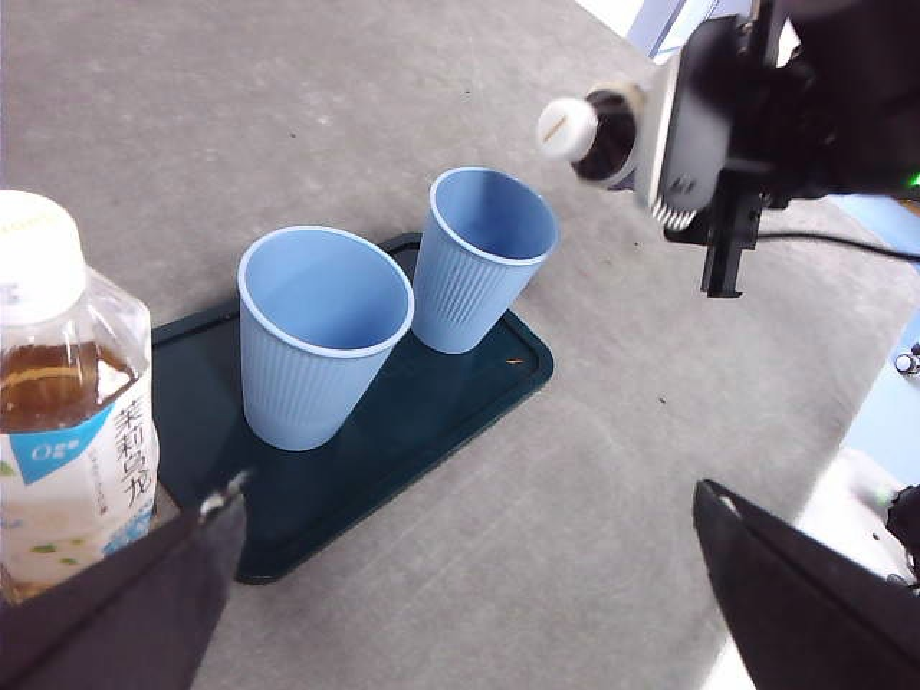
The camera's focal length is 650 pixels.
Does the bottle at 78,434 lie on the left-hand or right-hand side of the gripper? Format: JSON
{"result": "left"}
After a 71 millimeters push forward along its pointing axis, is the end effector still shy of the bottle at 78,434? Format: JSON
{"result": false}
